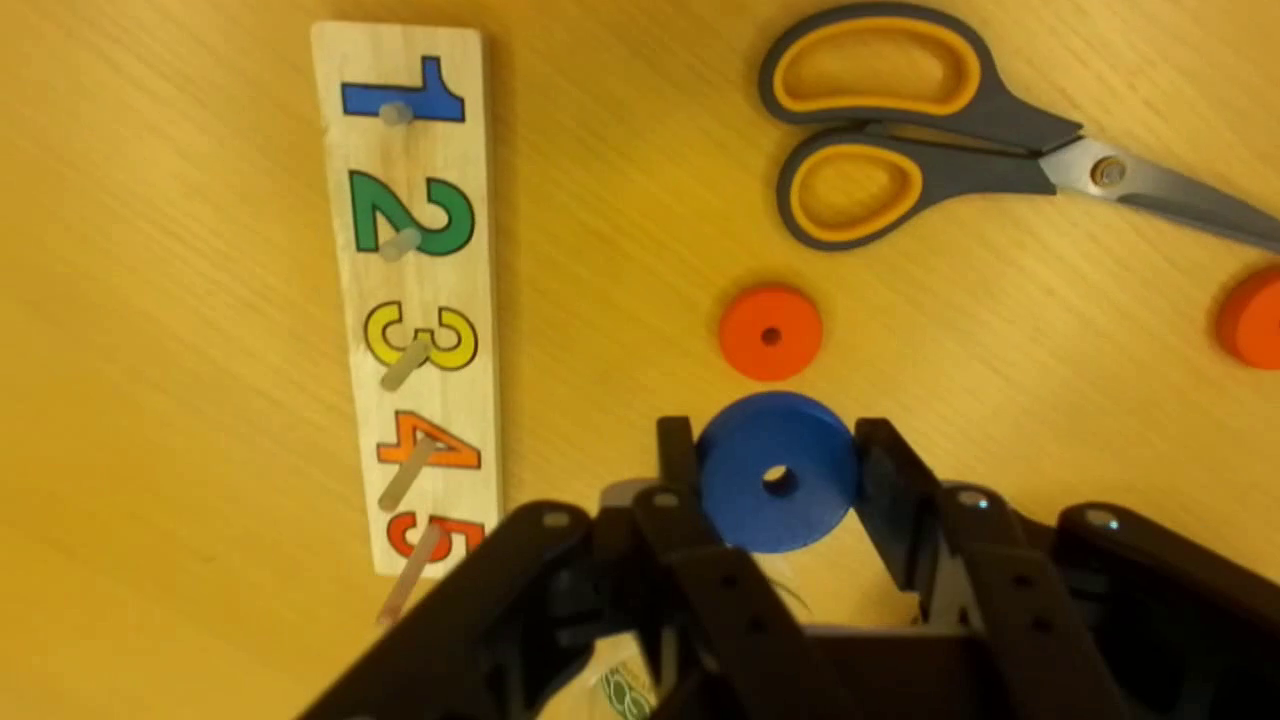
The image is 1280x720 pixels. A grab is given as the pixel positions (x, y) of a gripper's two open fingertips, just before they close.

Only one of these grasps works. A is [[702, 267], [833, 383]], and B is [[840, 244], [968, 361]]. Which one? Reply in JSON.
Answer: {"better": "A", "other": "misses"}

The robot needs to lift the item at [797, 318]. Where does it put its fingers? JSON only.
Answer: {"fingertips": [[693, 353], [846, 302]]}

